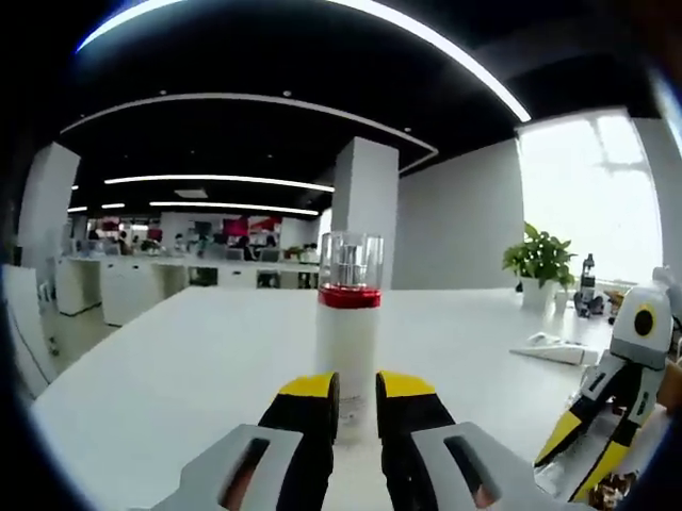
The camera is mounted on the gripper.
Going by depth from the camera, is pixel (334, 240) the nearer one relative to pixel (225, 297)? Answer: yep
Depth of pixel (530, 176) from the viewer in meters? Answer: 1.7 m, roughly.
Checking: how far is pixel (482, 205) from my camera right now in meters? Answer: It's 2.4 m away.
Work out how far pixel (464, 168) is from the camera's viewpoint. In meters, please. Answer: 2.6 m, roughly.
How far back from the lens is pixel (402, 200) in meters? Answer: About 4.0 m.
